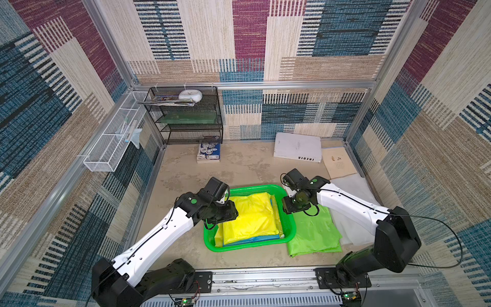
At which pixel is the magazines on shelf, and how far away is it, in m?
(171, 100), 0.947 m
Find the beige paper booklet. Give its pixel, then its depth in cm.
(338, 163), 111.2 cm
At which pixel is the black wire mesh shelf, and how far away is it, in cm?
(190, 113), 108.5 cm
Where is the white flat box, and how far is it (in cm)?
(309, 148), 113.4 cm
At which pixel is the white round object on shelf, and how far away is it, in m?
(196, 95), 0.902 m
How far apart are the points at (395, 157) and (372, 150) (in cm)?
16.6
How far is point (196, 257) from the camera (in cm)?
81.0
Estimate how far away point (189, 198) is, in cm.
53.5
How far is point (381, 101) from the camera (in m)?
0.955
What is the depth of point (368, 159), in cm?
107.3
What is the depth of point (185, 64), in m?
0.886
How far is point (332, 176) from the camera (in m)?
1.047
